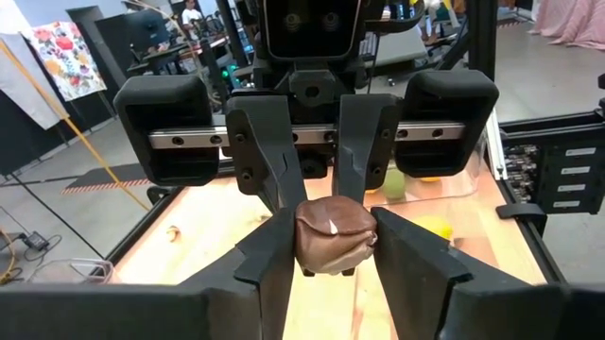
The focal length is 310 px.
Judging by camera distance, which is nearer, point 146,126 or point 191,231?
point 146,126

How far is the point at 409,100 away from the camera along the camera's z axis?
0.170m

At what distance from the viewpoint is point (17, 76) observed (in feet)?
13.599

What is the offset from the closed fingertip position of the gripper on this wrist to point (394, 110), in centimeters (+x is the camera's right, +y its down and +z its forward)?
(3.2, -4.9, 3.6)

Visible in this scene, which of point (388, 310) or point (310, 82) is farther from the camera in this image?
point (388, 310)

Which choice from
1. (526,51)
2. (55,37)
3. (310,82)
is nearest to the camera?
(310,82)

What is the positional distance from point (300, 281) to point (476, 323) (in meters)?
0.441

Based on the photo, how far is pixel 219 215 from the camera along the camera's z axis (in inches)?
26.89

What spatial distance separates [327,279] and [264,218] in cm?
21.8

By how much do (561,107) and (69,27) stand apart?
667.8 cm

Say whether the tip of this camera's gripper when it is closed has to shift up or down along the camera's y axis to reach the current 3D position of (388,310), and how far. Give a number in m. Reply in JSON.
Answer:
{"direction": "down", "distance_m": 0.158}

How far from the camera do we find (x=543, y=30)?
3.681 m

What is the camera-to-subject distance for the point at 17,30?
4.404 meters

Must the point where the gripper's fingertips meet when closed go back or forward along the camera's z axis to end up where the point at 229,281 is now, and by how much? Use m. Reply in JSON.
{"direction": "back", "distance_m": 0.050}

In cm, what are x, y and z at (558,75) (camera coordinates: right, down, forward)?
(237.1, -91.9, 283.7)

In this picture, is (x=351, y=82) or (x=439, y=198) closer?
(x=351, y=82)

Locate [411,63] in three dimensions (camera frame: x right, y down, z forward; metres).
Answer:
(0.446, -0.457, 1.275)

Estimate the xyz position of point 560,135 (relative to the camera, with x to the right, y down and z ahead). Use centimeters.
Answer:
(51.3, -7.6, 60.9)

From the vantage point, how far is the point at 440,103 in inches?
6.66

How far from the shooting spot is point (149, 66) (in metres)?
4.151

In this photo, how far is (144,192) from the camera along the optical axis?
289.6 centimetres

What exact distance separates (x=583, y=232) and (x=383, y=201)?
53.69 inches

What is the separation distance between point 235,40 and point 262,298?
1.372 m

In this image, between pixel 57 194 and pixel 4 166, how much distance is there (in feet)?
3.873

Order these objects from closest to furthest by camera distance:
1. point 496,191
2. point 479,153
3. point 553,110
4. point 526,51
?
point 496,191, point 479,153, point 553,110, point 526,51

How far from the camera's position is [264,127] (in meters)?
0.139

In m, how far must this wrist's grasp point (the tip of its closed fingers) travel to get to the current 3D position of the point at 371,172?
0.067
